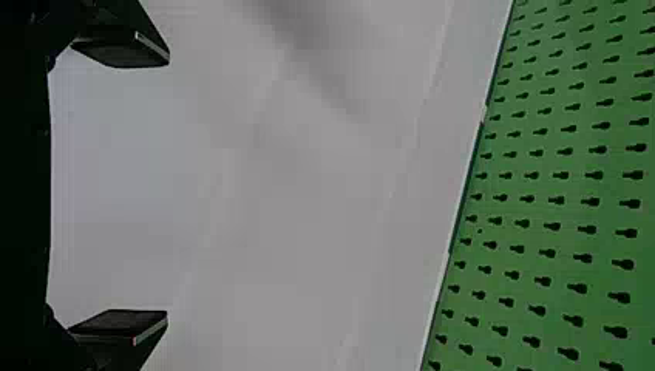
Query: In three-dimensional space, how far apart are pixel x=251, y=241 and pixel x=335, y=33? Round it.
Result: About 0.33 metres.
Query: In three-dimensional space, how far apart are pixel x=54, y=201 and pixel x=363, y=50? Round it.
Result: About 0.45 metres.
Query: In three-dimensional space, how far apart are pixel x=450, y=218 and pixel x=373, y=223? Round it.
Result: About 0.23 metres.
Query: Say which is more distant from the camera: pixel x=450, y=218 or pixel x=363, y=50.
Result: Pixel x=450, y=218.
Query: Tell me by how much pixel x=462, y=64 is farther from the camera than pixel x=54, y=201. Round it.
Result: About 0.42 metres.
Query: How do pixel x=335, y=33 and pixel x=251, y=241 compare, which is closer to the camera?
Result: Pixel x=251, y=241.
